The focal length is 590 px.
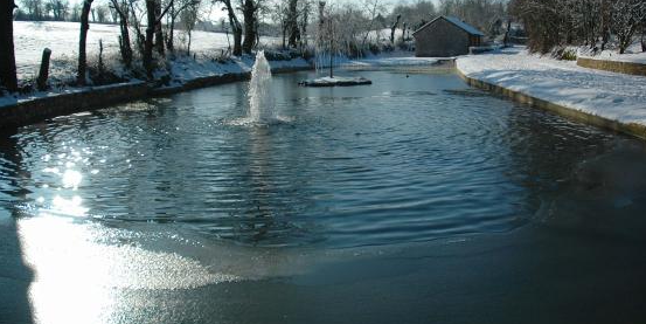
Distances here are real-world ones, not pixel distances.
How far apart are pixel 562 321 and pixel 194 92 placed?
23.7m

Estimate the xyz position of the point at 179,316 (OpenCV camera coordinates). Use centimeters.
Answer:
(-106, 113, 438)

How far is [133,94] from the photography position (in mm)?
23664

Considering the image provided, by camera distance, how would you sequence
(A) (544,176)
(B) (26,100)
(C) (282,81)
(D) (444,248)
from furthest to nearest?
1. (C) (282,81)
2. (B) (26,100)
3. (A) (544,176)
4. (D) (444,248)

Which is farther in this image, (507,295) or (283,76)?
(283,76)

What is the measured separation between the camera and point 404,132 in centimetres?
1291

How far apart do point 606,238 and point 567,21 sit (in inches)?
1480

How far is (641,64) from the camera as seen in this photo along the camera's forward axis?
76.9 feet

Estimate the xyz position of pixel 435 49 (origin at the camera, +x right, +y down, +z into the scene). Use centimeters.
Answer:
(1430, -1431, 7580)

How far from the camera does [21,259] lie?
5.56 metres

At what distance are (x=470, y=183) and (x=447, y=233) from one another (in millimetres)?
2331

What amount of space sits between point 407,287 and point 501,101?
53.3 ft

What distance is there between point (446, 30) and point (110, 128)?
6563 centimetres

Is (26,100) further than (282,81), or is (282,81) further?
(282,81)

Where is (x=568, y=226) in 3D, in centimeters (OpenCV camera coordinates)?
(266, 70, 650)

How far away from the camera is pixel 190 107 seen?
1978cm

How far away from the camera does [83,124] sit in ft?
50.6

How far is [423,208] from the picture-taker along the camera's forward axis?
7084mm

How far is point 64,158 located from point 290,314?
7601mm

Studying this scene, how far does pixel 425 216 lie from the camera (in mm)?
6772

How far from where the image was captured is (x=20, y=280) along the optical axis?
16.6 ft

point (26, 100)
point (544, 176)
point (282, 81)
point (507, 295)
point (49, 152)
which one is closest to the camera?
point (507, 295)

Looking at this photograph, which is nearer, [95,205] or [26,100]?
[95,205]
